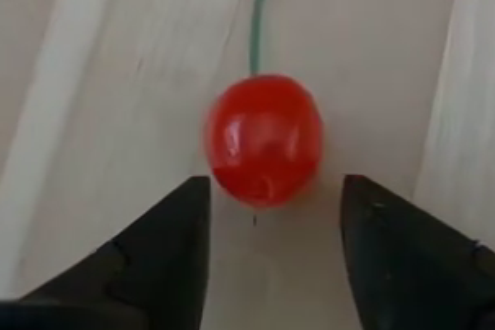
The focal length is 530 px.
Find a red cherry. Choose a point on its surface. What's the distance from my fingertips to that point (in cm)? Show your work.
Where the fingertips would meet: at (281, 200), depth ≈ 11.0 cm
Red cherry: at (265, 120), depth ≈ 9.7 cm
Ahead = object depth − fingertip depth = 9.7 − 11.0 = -1.3 cm
Right of the fingertips ≈ -0.4 cm
Down from the fingertips ≈ -1.7 cm
Straight-line distance = √(ahead² + right² + down²) = √((-1.3)² + (-0.4)² + (-1.7)²) = 2.2 cm
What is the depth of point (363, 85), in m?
0.11
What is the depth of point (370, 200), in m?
0.09
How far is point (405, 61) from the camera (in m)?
0.11
